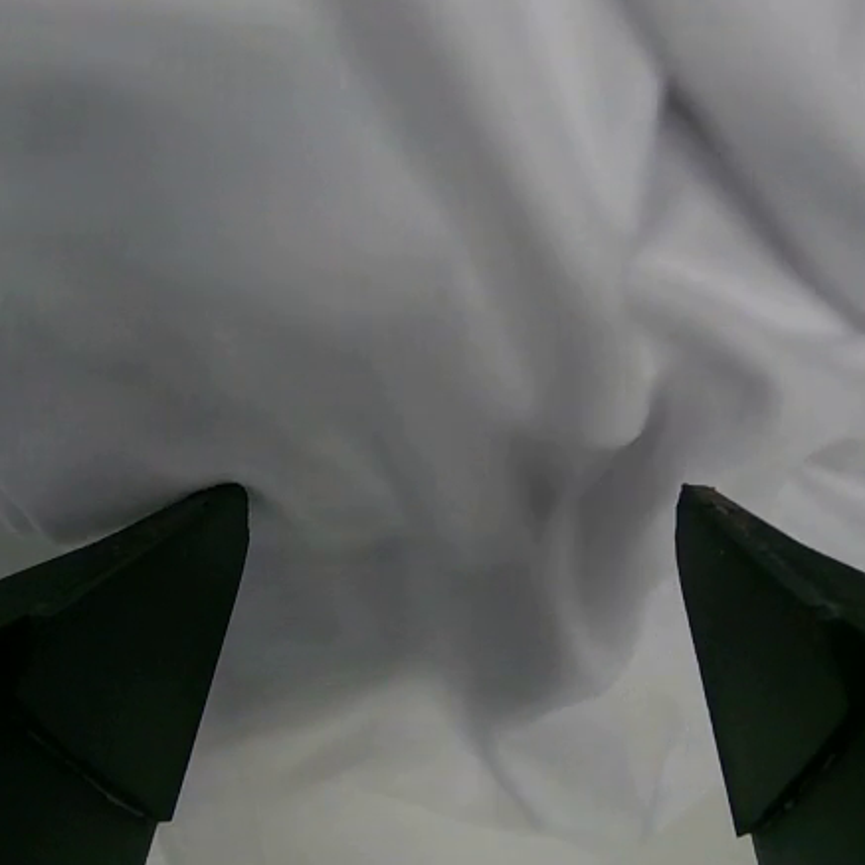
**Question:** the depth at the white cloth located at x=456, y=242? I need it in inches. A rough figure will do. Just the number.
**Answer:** 6

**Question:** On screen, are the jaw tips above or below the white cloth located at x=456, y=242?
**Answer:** Below.

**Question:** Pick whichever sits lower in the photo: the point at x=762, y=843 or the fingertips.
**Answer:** The point at x=762, y=843.

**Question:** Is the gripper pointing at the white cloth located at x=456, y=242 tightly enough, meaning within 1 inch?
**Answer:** No.

